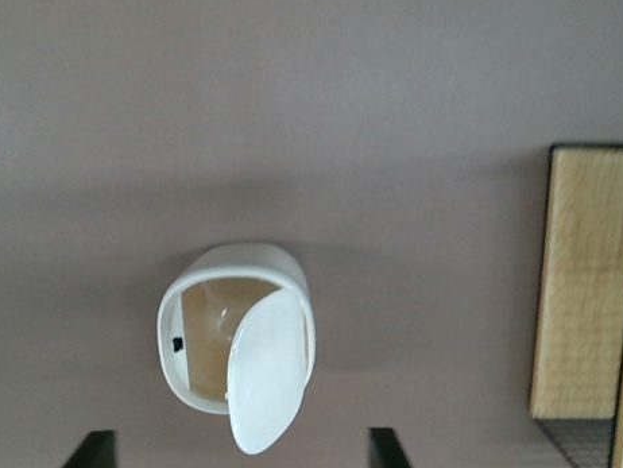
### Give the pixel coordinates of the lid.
[271, 370]

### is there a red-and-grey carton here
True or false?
false

